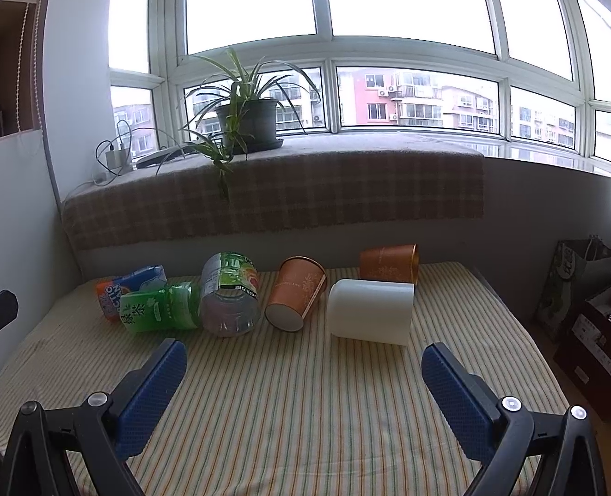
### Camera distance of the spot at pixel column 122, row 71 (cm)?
about 69.0 cm

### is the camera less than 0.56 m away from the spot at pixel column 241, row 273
yes

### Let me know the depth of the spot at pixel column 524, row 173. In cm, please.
about 46.5 cm

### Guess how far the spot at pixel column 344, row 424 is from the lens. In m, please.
about 0.231 m

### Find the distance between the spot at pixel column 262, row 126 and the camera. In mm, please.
about 584 mm

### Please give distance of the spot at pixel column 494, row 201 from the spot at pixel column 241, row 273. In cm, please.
about 51.1 cm

